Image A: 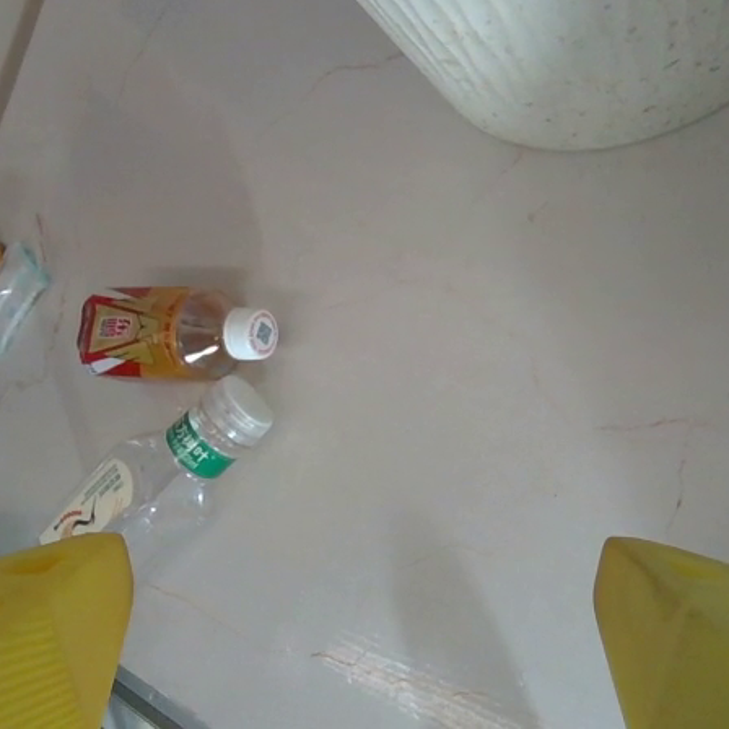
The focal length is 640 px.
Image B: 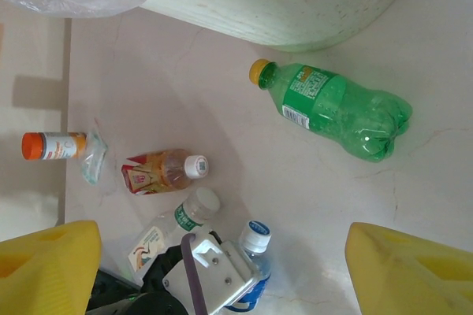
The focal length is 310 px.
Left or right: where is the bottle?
right
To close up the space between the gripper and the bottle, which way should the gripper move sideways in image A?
left
